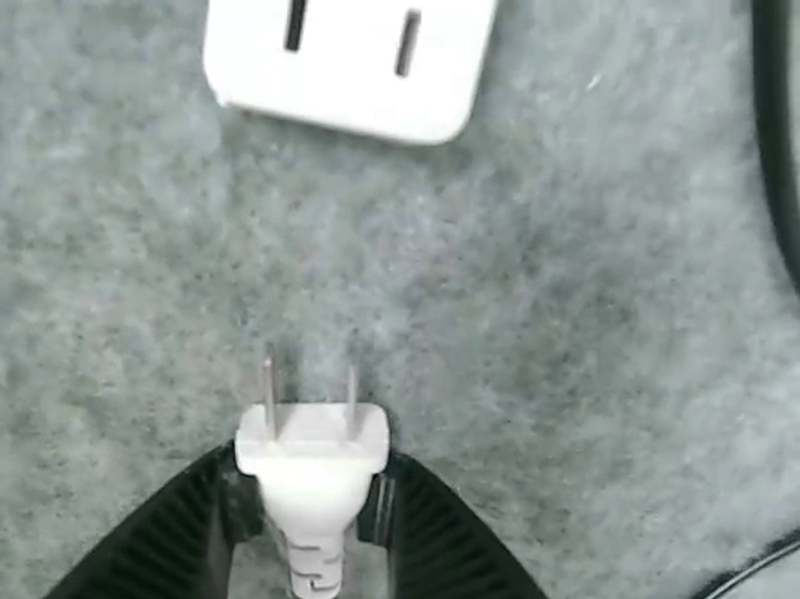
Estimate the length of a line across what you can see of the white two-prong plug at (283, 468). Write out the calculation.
True size: about 2.3 cm
Endpoints: (235, 451), (364, 499)
Size in the image = sqrt((364 - 235)^2 + (499 - 451)^2) = 138 px
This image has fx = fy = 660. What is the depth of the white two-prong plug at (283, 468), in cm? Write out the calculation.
Distance = focal length * true size / size in the image = 660 * 2.3 / 138 = 11.0 cm
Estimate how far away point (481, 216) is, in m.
0.103
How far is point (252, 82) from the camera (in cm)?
7.2
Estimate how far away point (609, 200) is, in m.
0.104
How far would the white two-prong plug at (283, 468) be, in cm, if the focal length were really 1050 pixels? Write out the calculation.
Distance = focal length * true size / size in the image = 1050 * 2.3 / 138 = 17.5 cm
